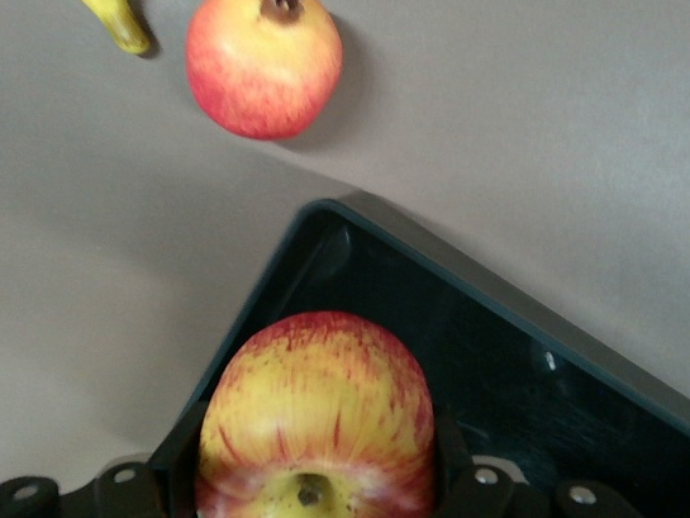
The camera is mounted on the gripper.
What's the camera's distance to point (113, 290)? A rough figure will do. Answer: Approximately 35 cm
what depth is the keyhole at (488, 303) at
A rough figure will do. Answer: No keyhole in this image
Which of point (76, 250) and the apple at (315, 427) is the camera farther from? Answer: Point (76, 250)
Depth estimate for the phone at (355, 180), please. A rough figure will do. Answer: No phone visible
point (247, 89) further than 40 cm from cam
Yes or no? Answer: No
